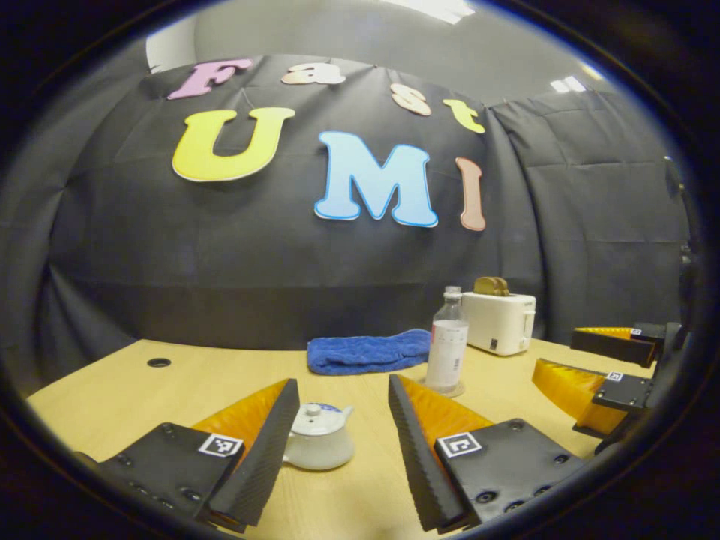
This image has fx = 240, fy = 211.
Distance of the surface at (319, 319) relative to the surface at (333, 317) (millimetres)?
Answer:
35 millimetres
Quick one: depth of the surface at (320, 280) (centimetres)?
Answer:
58.3 centimetres
